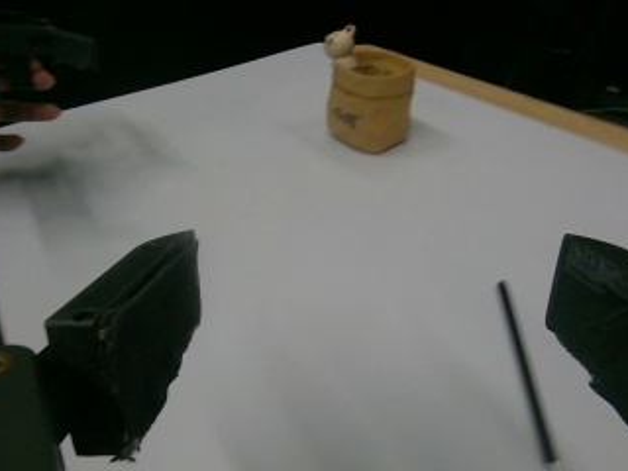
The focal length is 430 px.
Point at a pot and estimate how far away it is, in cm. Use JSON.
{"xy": [367, 101], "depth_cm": 37.5}
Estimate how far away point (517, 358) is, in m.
0.24
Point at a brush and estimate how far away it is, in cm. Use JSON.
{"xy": [526, 375], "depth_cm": 22.8}
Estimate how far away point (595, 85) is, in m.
1.81
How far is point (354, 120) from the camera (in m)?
0.39
